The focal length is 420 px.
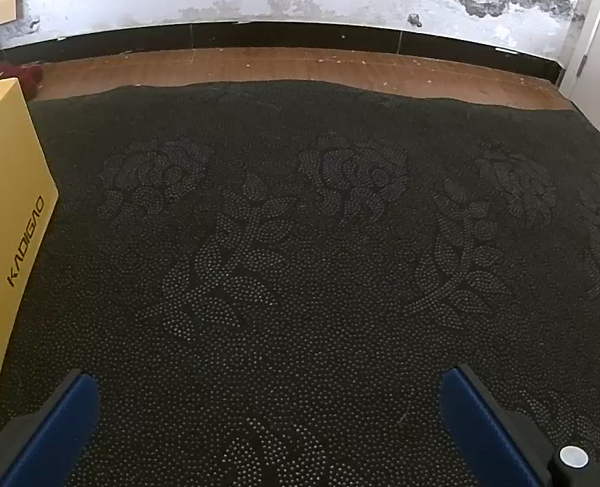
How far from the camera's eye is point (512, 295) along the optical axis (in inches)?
10.83

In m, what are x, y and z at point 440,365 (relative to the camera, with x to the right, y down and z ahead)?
(0.085, 0.072, 0.237)

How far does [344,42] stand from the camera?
149.9cm

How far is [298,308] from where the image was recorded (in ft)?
0.840

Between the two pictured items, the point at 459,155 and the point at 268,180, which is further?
the point at 459,155

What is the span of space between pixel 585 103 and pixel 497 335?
1765mm

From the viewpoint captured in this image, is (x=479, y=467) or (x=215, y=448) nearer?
(x=479, y=467)

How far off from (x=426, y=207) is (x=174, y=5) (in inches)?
55.70

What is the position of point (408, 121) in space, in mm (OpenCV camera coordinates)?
(109, -121, 402)

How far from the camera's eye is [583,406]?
0.221 meters

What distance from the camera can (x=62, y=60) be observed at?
4.533 feet

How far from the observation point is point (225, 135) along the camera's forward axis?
1.182 ft

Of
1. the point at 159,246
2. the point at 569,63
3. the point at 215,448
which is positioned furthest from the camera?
the point at 569,63

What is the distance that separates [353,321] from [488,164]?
22.7 cm

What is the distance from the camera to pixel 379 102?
421 mm

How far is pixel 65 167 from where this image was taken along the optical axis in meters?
0.322

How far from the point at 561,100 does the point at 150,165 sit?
6.070 feet

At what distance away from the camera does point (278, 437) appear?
0.202 metres

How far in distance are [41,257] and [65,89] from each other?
130.3 centimetres

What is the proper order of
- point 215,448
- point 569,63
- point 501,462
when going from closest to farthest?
point 501,462
point 215,448
point 569,63

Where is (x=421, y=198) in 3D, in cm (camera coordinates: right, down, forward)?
(9.8, -3.6, 33.0)

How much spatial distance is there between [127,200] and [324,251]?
153mm

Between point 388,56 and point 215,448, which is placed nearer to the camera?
point 215,448
